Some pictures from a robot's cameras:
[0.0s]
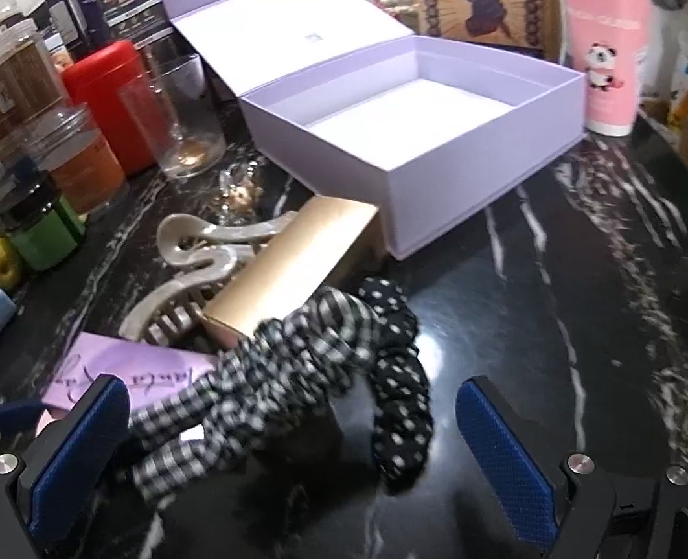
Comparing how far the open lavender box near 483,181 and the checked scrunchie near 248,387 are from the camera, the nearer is the checked scrunchie.
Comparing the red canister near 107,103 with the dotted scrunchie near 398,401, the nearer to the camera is the dotted scrunchie.
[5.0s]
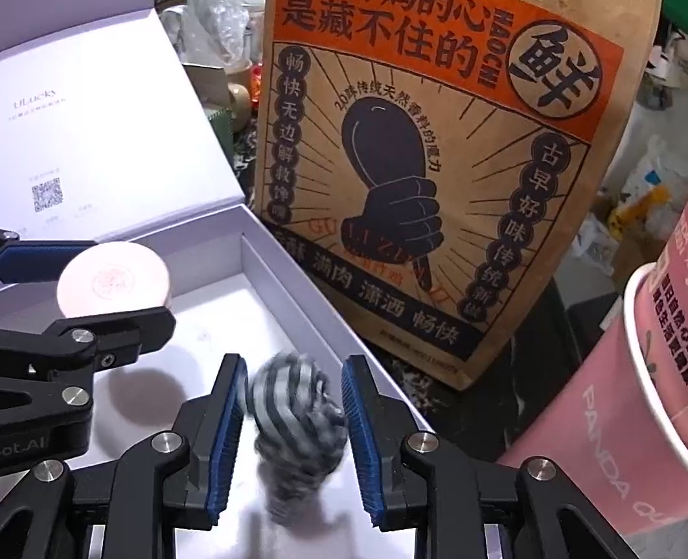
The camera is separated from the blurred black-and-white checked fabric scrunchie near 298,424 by 9.8 centimetres.
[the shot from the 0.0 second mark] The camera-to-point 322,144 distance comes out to 24.1 centimetres.
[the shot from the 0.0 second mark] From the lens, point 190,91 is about 31.4 centimetres away.
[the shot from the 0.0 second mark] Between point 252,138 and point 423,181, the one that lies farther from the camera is point 252,138.
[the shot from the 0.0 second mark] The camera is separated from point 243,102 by 33.6 centimetres.
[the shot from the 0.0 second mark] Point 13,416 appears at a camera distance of 15.4 centimetres.
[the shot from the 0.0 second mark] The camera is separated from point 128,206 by 36.1 centimetres.
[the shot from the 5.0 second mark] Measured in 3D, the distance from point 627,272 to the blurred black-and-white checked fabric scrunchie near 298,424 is 168.9 centimetres.
